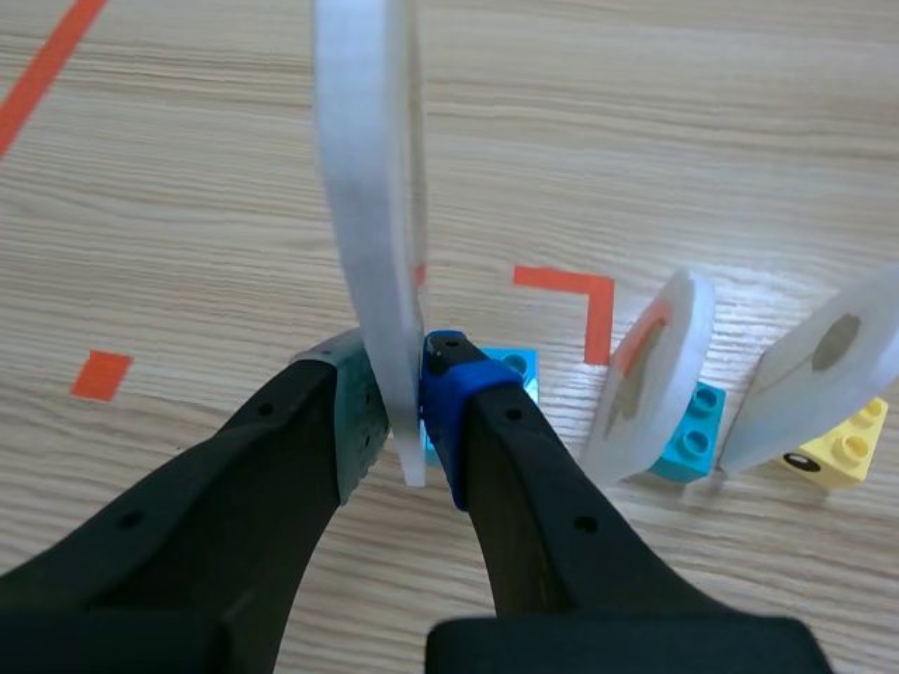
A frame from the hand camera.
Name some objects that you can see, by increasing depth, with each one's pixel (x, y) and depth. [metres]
1. blue toy block: [687, 457], 0.173 m
2. yellow toy block: [842, 457], 0.176 m

